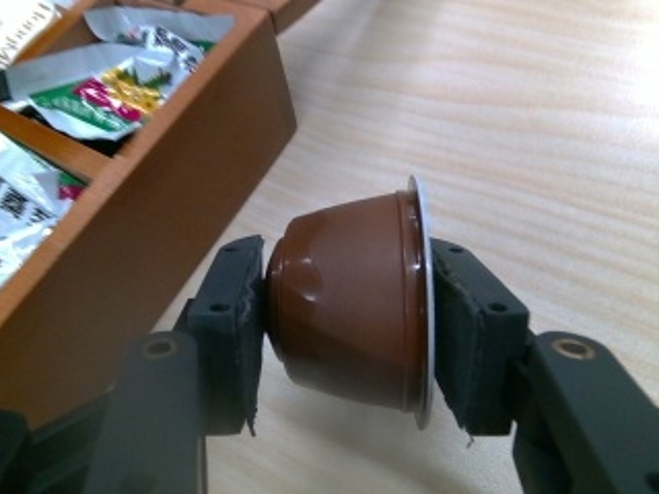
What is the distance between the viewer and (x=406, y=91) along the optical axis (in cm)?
17.8

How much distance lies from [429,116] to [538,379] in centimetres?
12.5

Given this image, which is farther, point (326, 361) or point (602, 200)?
point (602, 200)

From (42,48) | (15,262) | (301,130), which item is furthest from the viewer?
(301,130)

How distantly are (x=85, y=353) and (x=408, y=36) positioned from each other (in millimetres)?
172

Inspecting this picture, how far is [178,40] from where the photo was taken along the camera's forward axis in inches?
5.50

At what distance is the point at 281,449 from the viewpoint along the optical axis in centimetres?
12.4

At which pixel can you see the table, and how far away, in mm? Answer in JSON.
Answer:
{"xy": [587, 124], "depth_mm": 161}

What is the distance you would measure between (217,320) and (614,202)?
0.441ft

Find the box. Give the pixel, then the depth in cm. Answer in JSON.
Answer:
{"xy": [176, 194], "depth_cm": 12.7}

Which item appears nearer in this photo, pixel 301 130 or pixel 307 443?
pixel 307 443

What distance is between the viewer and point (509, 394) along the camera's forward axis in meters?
0.075

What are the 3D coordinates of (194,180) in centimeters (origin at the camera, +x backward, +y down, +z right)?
(-13.2, -2.0, -4.1)

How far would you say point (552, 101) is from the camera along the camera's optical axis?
167 millimetres

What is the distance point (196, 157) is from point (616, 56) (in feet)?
0.521

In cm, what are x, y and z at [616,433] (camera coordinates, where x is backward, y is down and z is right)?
(-5.3, 2.1, 3.3)

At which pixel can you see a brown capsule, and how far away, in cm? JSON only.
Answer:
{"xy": [351, 309], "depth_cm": 8.3}

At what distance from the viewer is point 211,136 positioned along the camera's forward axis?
0.131 meters

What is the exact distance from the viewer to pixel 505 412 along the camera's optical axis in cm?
7.7

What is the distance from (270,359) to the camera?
0.438ft
